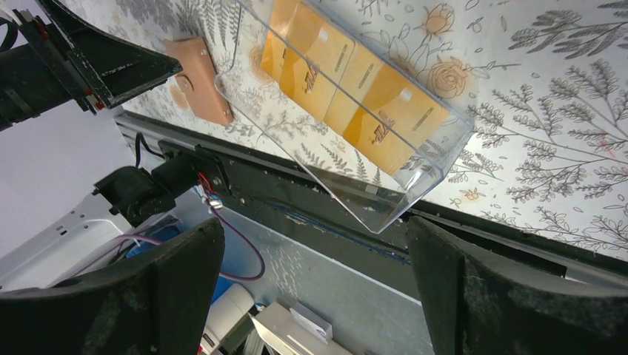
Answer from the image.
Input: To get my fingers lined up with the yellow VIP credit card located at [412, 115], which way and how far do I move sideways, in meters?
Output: 0.074 meters to the right
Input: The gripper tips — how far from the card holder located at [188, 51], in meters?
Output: 0.314 meters
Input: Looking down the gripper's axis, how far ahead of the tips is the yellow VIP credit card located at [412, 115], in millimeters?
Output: 114 millimeters
